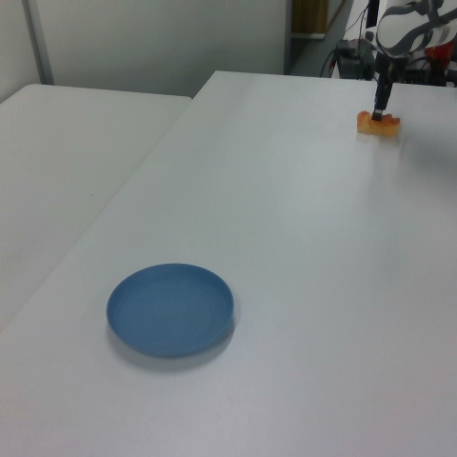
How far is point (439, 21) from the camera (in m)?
1.130
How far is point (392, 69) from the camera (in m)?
1.399
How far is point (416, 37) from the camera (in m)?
1.195
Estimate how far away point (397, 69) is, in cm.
139.9
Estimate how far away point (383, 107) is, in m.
1.432
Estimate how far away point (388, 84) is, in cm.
142.2
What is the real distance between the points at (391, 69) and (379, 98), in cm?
7.3
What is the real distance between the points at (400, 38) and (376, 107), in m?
0.244
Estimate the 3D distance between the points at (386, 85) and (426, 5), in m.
0.292
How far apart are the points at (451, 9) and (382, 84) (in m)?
0.332
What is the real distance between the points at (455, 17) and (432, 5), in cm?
5.2
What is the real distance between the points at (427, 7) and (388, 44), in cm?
11.1
